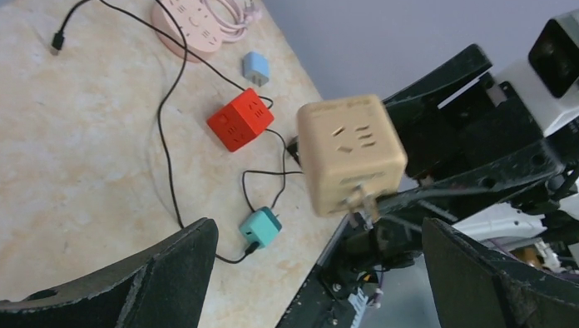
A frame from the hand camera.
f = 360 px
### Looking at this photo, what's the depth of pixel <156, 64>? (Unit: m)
0.500 meters

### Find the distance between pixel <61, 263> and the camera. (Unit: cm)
33.0 centimeters

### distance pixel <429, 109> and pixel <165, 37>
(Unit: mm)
392 millimeters

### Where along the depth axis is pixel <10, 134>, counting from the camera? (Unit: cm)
34.4 centimeters

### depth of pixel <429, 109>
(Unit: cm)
28.0 centimeters

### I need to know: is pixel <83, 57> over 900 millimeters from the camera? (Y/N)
N

